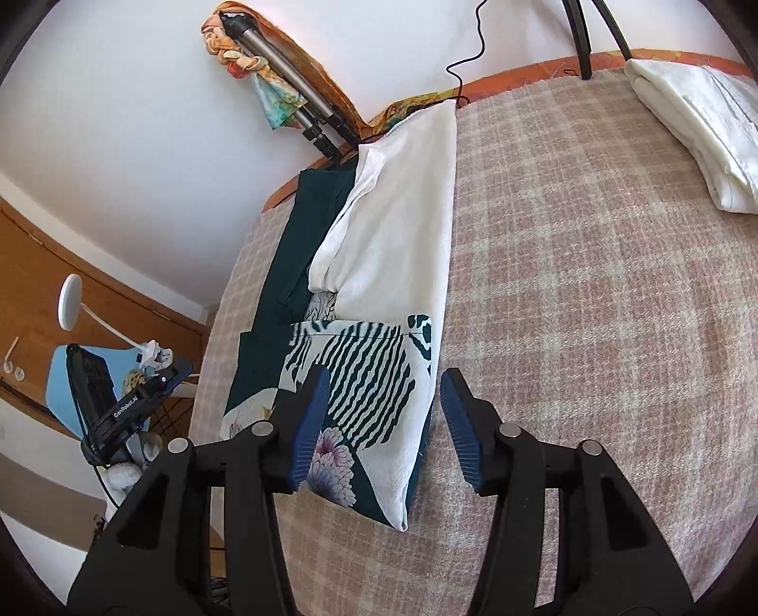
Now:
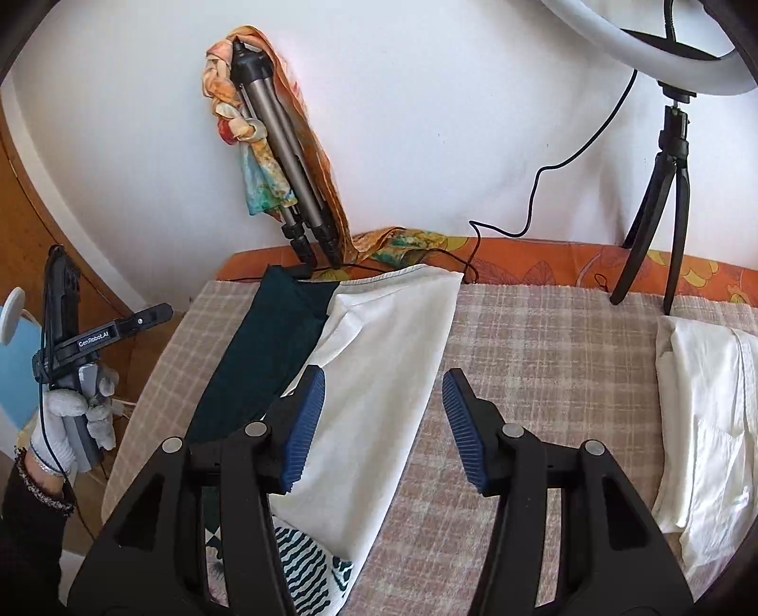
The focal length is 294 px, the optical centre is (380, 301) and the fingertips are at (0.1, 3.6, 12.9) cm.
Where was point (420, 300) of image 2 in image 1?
[426, 126]
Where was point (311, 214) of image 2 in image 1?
[321, 108]
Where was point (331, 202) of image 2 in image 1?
[336, 96]
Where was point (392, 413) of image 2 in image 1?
[428, 199]
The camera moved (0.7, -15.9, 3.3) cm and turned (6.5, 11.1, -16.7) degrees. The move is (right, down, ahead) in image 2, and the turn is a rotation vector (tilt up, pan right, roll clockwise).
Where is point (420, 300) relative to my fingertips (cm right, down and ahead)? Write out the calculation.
Match in image 1: (426, 126)
Lens distortion: too large to triangulate
Depth by eye ≈ 31.2 cm
Right of the camera = (x − centre x) × depth / focal length = (420 − 380) × 31.2 / 294 = 4.2 cm
Down from the camera = (y − centre y) × depth / focal length = (300 − 301) × 31.2 / 294 = -0.1 cm
From the fingertips = (right, down, depth) − fingertips = (4.2, -0.1, 31.2) − (0.1, 3.6, 12.9) = (4.1, -3.7, 18.3) cm
Between the fingers? no
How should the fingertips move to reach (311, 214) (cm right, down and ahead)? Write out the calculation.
Match in image 1: (321, 108)
Lens distortion: too large to triangulate
Depth by eye ≈ 33.8 cm
Right of the camera ≈ -8.4 cm
Down from the camera ≈ -10.5 cm
From the fingertips = (right, down, depth) − fingertips = (-8.4, -10.5, 33.8) − (0.1, 3.6, 12.9) = (-8.5, -14.1, 20.9) cm
Between the fingers? no
